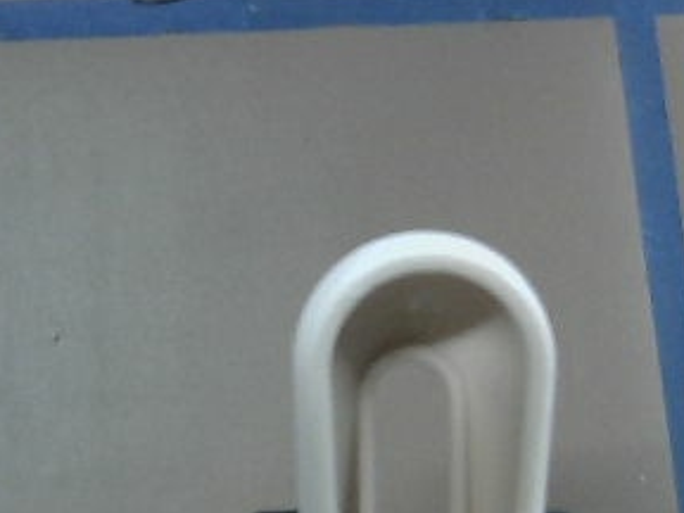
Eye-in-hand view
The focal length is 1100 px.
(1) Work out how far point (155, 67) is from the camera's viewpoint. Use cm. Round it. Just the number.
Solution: 25
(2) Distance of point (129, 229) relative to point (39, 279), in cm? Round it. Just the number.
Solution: 2
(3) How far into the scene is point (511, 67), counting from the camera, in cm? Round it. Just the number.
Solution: 26
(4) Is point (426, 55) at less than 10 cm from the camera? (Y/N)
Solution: N.
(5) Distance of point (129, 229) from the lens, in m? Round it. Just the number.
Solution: 0.24
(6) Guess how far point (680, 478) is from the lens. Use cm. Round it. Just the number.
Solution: 23
